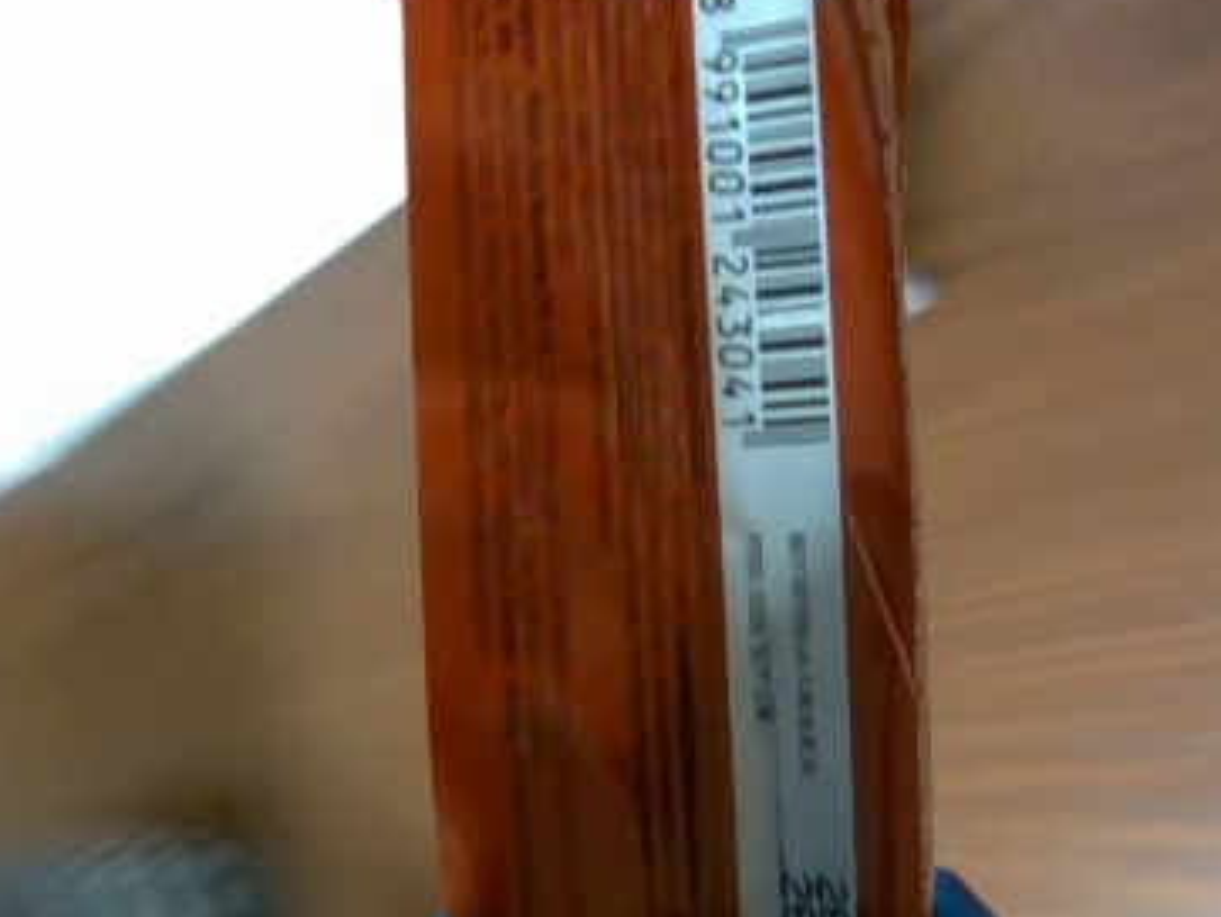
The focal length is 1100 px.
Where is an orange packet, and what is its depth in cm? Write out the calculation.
Pixel: (652, 116)
Opposite edges: (426, 589), (915, 576)
Size in the image = √((915 - 426)² + (589 - 576)²) = 489 px
True size ≈ 3.3 cm
Depth = focal length × true size / size in the image = 1100 × 3.3 / 489 = 7.4 cm
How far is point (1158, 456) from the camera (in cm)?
30.3
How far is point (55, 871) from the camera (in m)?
0.536
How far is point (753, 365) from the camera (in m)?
0.072
